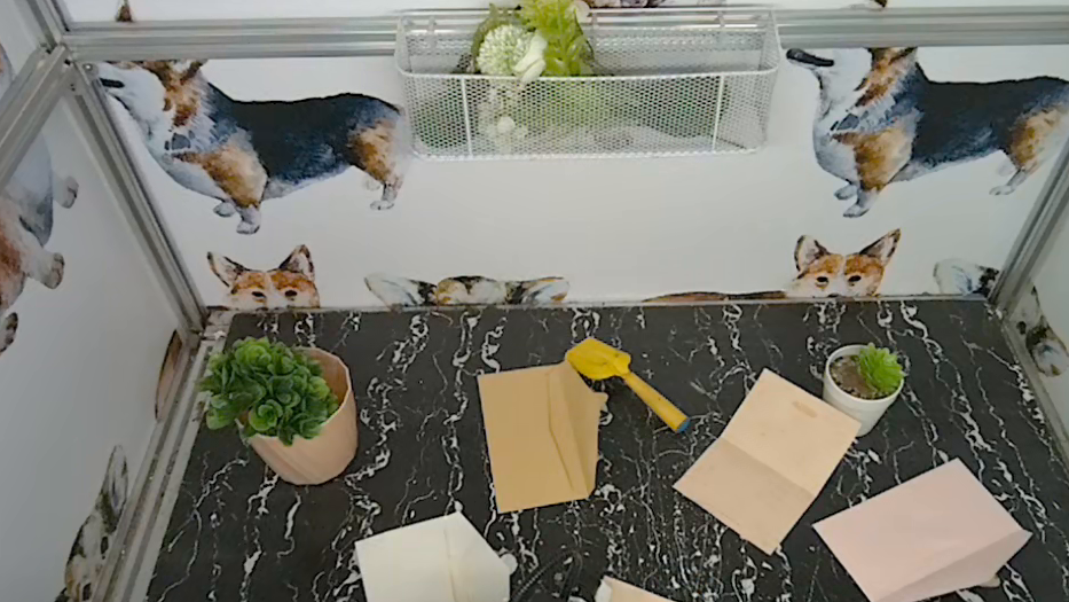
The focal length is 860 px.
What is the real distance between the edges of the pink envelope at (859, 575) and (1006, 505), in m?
0.213
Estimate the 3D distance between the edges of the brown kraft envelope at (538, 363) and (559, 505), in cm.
21.2
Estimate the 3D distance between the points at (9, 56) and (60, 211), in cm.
16.0
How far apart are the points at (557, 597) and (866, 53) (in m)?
0.715
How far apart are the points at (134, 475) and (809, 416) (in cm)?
86.9
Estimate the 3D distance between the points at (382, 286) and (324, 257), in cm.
8.9
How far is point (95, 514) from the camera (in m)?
1.012
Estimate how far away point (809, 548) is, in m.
0.992
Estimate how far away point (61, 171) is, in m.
0.951
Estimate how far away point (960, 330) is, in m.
1.220
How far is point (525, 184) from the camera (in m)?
1.130
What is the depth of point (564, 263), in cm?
124.1
